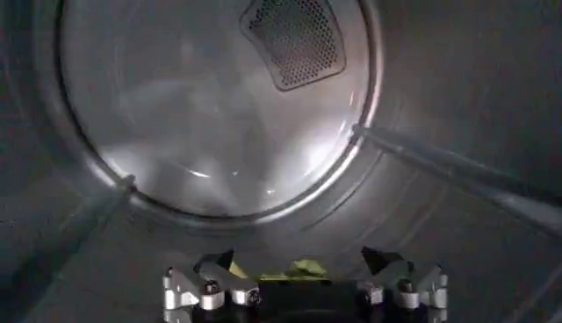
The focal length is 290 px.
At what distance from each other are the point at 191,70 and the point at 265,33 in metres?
0.162

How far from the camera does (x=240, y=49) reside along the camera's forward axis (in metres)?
0.566

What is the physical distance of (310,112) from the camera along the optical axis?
2.021 ft

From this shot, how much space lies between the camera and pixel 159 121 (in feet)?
1.953

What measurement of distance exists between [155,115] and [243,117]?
0.178m

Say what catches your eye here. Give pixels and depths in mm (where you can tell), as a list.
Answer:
- perforated vent (294, 39): 562 mm
- clothes (307, 268)

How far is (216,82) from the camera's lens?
1.928ft

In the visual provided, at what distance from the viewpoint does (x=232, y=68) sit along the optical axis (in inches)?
22.85

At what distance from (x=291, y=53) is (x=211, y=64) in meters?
0.160

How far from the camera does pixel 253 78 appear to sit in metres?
0.590

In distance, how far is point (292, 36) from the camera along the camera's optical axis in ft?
1.832

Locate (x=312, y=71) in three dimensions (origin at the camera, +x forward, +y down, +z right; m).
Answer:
(0.589, -0.184, 0.067)

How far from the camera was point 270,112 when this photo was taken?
2.008ft

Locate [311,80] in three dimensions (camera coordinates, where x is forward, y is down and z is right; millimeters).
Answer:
(596, -168, 66)

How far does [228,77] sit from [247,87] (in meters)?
0.041
